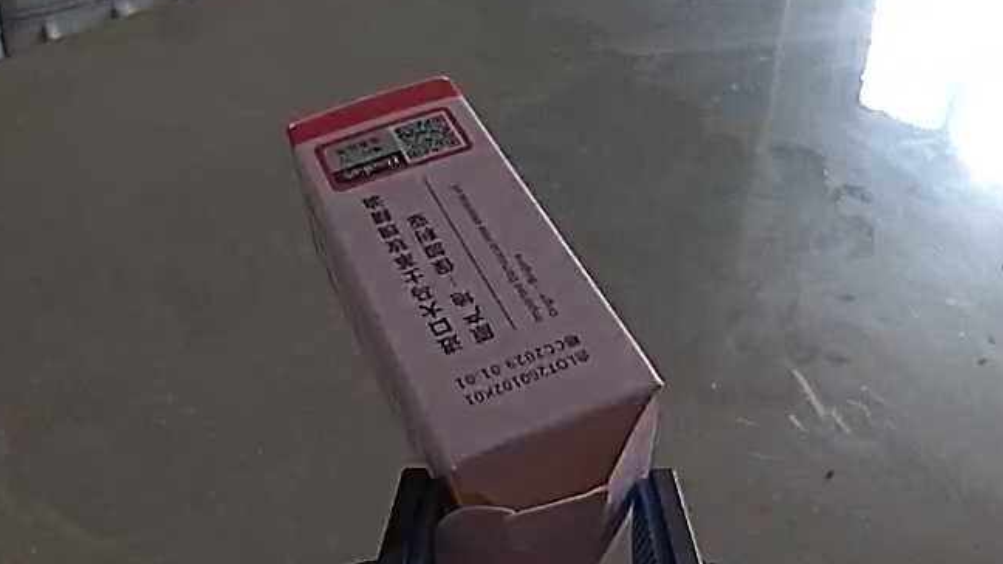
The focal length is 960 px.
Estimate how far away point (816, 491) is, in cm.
30.0
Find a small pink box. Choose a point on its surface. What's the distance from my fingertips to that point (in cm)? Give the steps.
Where the fingertips would meet: at (528, 526), depth: about 13.1 cm
Small pink box: at (528, 397), depth: about 11.1 cm
Forward = object depth - fingertip depth = 11.1 - 13.1 = -2.0 cm
Right of the fingertips: about 0.0 cm
Down from the fingertips: about -2.1 cm
Straight-line distance = sqrt(forward^2 + right^2 + down^2) = sqrt((-2.0)^2 + 0.0^2 + (-2.1)^2) = 2.9 cm
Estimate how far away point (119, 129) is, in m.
0.48
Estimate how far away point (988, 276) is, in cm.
40.2
